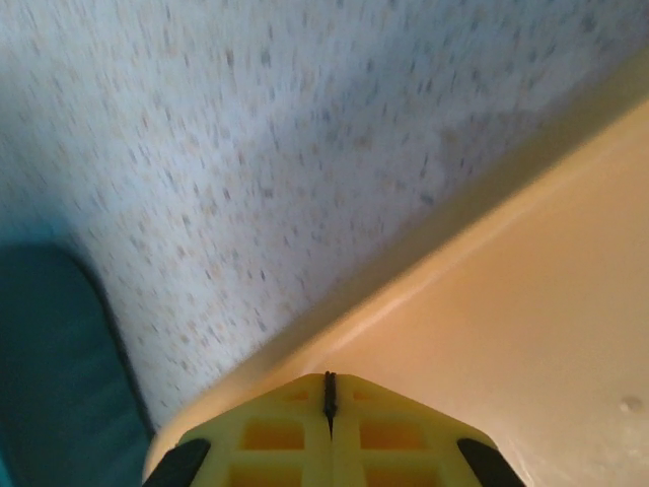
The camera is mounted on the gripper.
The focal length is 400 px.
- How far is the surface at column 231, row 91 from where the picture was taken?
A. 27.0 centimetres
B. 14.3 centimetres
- B
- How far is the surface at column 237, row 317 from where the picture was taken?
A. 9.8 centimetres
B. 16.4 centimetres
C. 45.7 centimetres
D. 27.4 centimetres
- B
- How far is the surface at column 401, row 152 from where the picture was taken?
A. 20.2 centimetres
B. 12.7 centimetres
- B
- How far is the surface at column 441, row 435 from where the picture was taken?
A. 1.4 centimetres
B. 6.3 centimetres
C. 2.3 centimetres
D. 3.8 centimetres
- B
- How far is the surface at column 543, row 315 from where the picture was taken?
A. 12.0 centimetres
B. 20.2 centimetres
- A
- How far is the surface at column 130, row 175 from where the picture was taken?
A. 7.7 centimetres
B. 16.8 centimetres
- B
